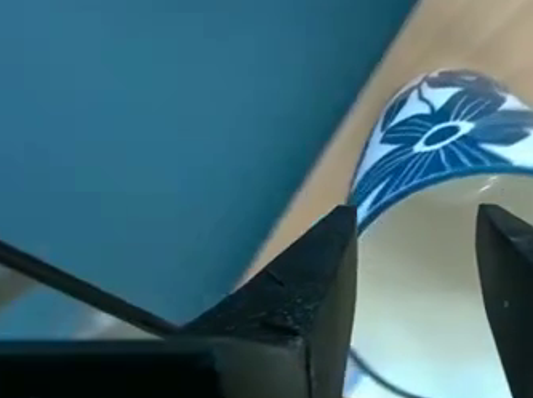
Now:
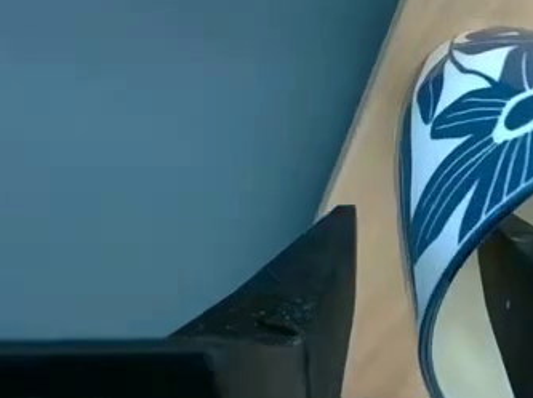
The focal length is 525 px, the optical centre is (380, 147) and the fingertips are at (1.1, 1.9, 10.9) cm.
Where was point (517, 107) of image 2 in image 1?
[437, 132]
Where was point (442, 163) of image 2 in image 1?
[379, 160]
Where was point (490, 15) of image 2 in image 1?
[465, 59]
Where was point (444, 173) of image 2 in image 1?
[371, 167]
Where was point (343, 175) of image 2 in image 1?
[319, 170]
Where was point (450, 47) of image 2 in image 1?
[423, 79]
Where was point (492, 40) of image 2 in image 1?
[452, 80]
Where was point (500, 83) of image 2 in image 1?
[436, 113]
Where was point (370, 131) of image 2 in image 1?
[348, 139]
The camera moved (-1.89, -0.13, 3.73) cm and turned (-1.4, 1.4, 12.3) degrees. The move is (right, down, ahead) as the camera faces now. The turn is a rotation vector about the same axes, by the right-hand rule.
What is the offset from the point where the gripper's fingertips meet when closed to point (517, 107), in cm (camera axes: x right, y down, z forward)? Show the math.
Same point in image 1: (437, 132)
Lens distortion: small
Corrected for the turn = (437, 132) rotated by (1.4, -1.4, -12.3) degrees = (418, 109)
Disparity in x = 418 − 517 = -99 px
Pixels from centre = 418 − 380 = 38 px
Depth = (focal length × move right − pixels from centre × move ahead) / disparity = (525 × (-1.89) − 38 × 3.73) / (-99) = (-992.25 − 141.74) / (-99) = -1133.99 / (-99) = 11.5 cm
Right of the camera = (x − centre x) × depth / focal length = (517 − 380) × 11.5 / 525 = 3.0 cm
Down from the camera = (y − centre y) × depth / focal length = (107 − 147) × 11.5 / 525 = -0.9 cm
From the fingertips = (right, down, depth) − fingertips = (3.0, -0.9, 11.5) − (1.1, 1.9, 10.9) = (1.9, -2.8, 0.6) cm
Is that point where the fingertips would close? no
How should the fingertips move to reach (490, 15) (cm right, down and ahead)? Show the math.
Same point in image 1: (465, 59)
Lens distortion: small
Corrected for the turn = (465, 59) rotated by (1.4, -1.4, -12.3) degrees = (430, 31)
Disparity in x = 430 − 490 = -60 px
Pixels from centre = 430 − 380 = 50 px
Depth = (focal length × move right − pixels from centre × move ahead) / disparity = (525 × (-1.89) − 50 × 3.73) / (-60) = (-992.25 − 186.5) / (-60) = -1178.75 / (-60) = 19.6 cm
Right of the camera = (x − centre x) × depth / focal length = (490 − 380) × 19.6 / 525 = 4.1 cm
Down from the camera = (y − centre y) × depth / focal length = (15 − 147) × 19.6 / 525 = -4.9 cm
From the fingertips = (right, down, depth) − fingertips = (4.1, -4.9, 19.6) − (1.1, 1.9, 10.9) = (3.0, -6.8, 8.7) cm
Is that point where the fingertips would close? no
